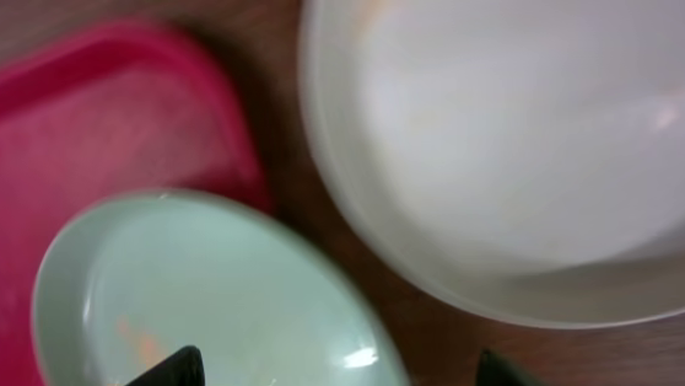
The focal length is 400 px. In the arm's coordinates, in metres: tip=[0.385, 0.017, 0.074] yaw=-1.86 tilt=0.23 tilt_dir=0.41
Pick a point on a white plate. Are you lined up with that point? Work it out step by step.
White plate: pixel (174, 271)
Spot straight below the gripper: (368, 251)
Error right in the image ≈ -0.089 m
Error up in the image ≈ -0.012 m
Image right, in the arm's axes = (cos(yaw), sin(yaw)) = (cos(-1.86), sin(-1.86)) = (-0.285, -0.958)
Image up, in the arm's axes = (-sin(yaw), cos(yaw)) = (0.958, -0.285)
Move = error right × image right + error up × image up = -0.089 × (-0.285, -0.958) + (-0.012) × (0.958, -0.285) = (0.014, 0.089) m
New position = tip + move = (0.385, 0.017) + (0.014, 0.089) = (0.399, 0.106) m
Length of the move = √(0.014² + 0.089²) = 0.090 m
Lined up (within 0.02 m)? 0.090 ≥ 0.02, so no
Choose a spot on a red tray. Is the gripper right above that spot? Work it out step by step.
Red tray: pixel (103, 118)
Spot straight below the gripper: (368, 251)
Error right in the image ≈ -0.118 m
Error up in the image ≈ 0.057 m
Image right, in the arm's axes = (cos(yaw), sin(yaw)) = (cos(-1.86), sin(-1.86)) = (-0.285, -0.958)
Image up, in the arm's axes = (-sin(yaw), cos(yaw)) = (0.958, -0.285)
Move = error right × image right + error up × image up = -0.118 × (-0.285, -0.958) + 0.057 × (0.958, -0.285) = (0.088, 0.097) m
New position = tip + move = (0.385, 0.017) + (0.088, 0.097) = (0.473, 0.114) m
Length of the move = √(0.088² + 0.097²) = 0.131 m
Lined up (within 0.02 m)? 0.131 ≥ 0.02, so no
